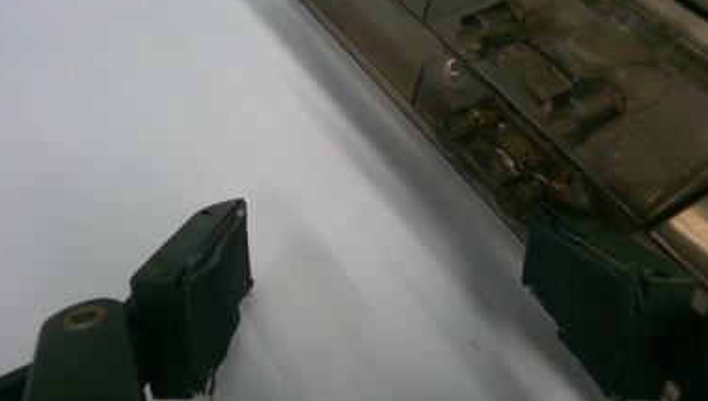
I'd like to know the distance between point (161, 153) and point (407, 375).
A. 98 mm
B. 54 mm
A.
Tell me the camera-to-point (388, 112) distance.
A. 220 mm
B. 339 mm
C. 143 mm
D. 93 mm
C.
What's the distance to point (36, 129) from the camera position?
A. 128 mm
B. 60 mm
A.
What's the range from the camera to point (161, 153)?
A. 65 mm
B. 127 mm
B.
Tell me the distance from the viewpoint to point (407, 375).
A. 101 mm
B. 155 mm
A.
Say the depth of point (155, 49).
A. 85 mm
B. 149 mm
B.
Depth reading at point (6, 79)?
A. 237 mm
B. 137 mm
B.
